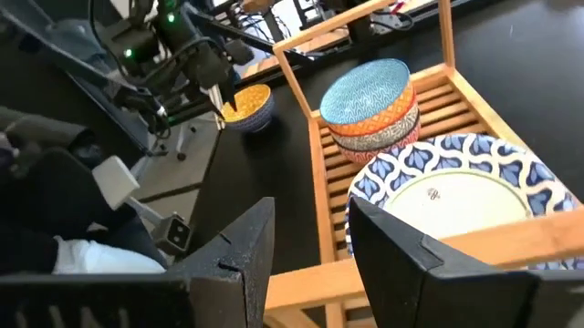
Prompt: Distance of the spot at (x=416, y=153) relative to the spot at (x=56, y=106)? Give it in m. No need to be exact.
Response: Roughly 2.41 m

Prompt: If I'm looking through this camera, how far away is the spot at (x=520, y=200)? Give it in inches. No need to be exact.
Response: Roughly 10 in

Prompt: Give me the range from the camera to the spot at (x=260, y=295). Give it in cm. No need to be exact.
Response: Roughly 8 cm

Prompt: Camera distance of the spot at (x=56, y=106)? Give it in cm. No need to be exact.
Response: Roughly 197 cm

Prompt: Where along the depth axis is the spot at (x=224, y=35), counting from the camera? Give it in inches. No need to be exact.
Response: Roughly 27 in

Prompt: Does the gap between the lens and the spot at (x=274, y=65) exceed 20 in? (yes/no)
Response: Yes

